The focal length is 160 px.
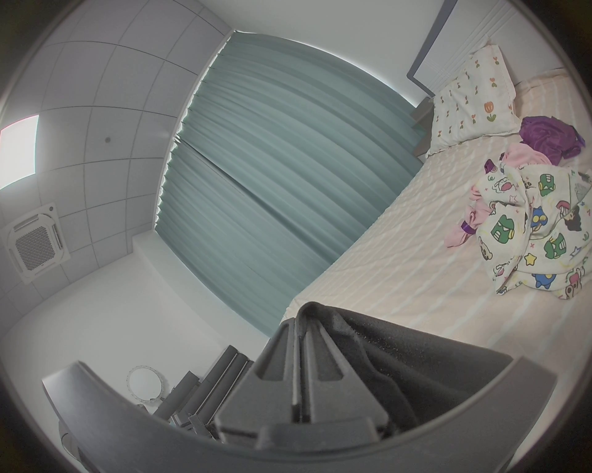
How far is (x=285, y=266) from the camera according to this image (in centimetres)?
177.5

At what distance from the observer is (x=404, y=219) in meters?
0.671

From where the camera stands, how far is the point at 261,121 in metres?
1.342

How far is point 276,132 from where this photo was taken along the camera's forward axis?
134.4 cm

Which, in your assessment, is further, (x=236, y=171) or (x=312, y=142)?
(x=236, y=171)

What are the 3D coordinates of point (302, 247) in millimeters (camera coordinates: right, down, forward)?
(74, 105, 1635)

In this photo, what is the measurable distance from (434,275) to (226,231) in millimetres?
1956

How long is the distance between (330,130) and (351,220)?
833 mm

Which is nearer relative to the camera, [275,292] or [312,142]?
[312,142]

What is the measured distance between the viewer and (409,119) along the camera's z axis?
1007 millimetres

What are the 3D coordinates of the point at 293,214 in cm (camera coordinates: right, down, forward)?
(-1.4, -21.9, 155.4)

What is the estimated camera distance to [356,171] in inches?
50.20

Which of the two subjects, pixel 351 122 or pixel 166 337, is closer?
pixel 351 122

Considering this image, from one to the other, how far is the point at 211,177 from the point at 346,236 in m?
1.633

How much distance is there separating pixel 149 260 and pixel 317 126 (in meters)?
2.991

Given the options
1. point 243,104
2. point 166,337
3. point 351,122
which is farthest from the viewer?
point 166,337

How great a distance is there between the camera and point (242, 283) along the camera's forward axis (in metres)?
2.069

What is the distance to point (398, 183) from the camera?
120.5 cm

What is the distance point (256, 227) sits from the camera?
5.633 ft

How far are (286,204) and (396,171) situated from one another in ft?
3.489

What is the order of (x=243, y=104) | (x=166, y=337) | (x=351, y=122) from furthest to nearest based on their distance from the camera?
(x=166, y=337) → (x=243, y=104) → (x=351, y=122)

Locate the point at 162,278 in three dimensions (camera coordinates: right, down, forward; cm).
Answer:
(-206.0, 64.9, 198.8)

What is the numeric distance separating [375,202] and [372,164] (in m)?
0.332
